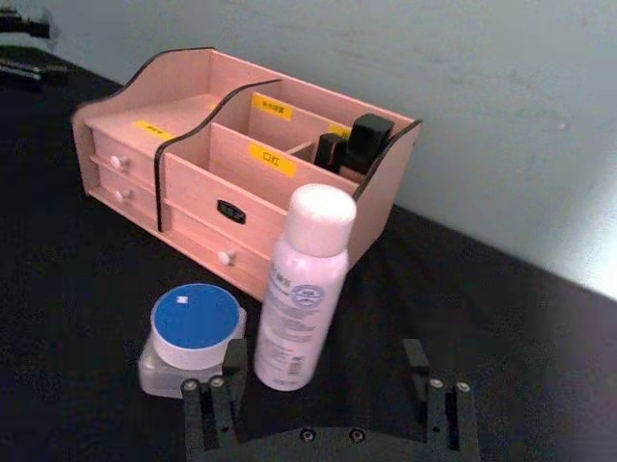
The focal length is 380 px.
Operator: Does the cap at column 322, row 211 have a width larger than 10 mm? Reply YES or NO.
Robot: YES
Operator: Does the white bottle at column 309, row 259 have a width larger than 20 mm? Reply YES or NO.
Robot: YES
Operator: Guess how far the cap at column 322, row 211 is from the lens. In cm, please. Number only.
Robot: 18.9
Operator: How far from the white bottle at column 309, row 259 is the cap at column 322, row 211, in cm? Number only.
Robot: 2.8
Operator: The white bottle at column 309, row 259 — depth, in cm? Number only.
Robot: 20.0
